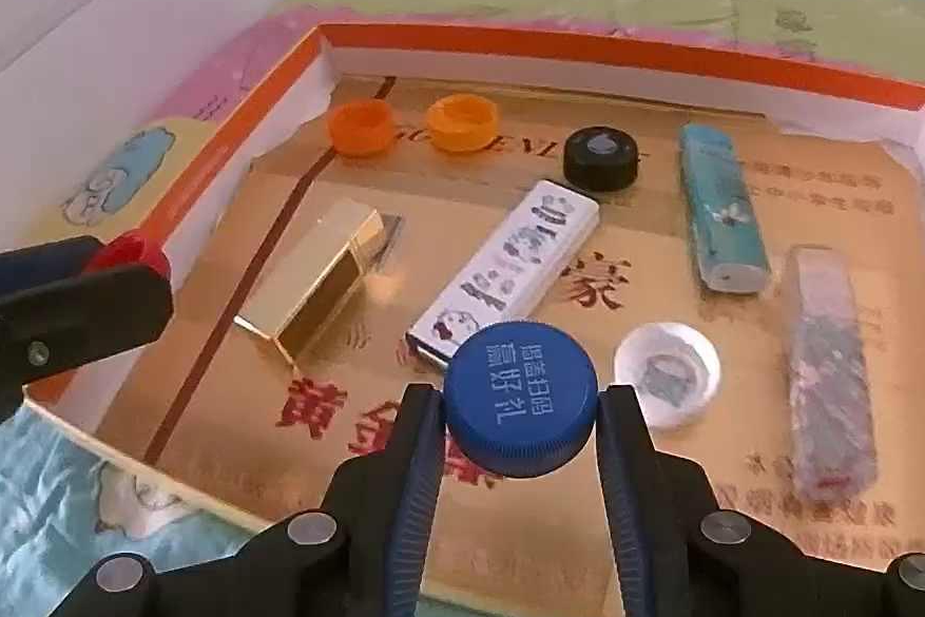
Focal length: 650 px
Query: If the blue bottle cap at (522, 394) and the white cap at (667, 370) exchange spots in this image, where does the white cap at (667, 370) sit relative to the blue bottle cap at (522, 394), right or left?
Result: left
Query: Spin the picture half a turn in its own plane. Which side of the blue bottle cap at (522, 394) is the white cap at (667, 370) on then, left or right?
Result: left
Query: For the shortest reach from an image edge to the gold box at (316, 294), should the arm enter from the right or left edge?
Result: left
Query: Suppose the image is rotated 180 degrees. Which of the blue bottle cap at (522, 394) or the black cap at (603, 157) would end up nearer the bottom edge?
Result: the black cap
